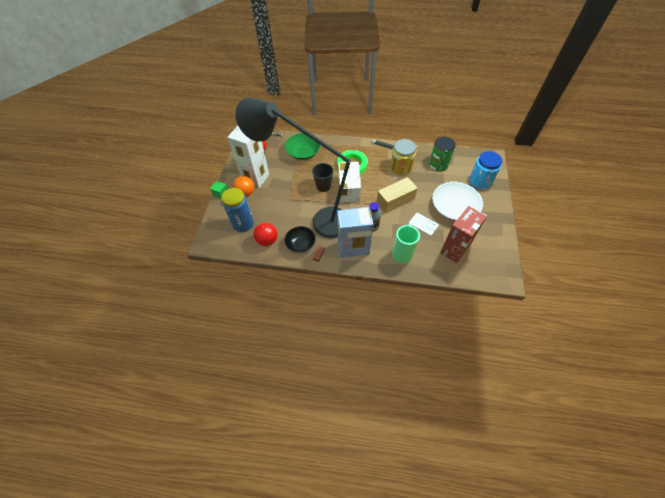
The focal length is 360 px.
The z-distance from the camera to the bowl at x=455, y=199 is 1.28 metres.
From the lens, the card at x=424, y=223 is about 1.23 metres away.
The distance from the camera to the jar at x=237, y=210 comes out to 1.12 metres.
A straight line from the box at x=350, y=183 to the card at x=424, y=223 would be 0.29 metres long.
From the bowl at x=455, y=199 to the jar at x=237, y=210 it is 0.75 metres.
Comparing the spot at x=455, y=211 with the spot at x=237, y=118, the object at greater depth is the spot at x=455, y=211.
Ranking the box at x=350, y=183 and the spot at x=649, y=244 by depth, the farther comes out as the spot at x=649, y=244.
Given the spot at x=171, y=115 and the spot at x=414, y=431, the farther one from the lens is the spot at x=171, y=115.
